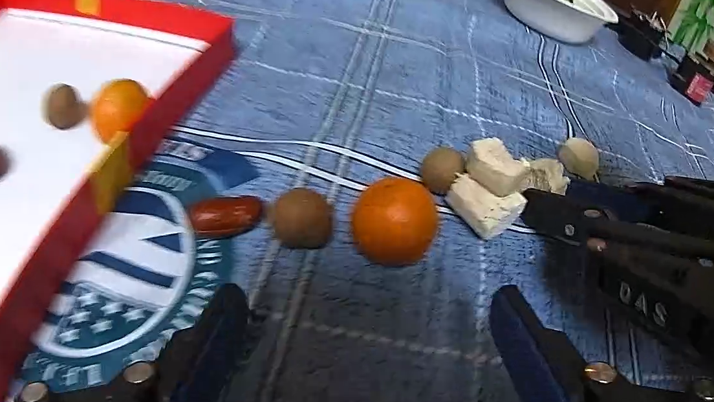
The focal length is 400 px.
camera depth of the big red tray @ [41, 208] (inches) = 5
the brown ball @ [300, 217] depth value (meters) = 0.14
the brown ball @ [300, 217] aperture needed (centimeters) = 2
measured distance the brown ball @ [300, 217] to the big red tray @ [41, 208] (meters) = 0.12
